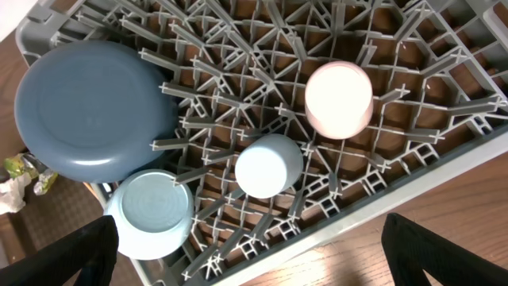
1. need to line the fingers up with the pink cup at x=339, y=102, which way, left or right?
Right, I think.
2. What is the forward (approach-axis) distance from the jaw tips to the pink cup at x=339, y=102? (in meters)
I'd say 0.151m.
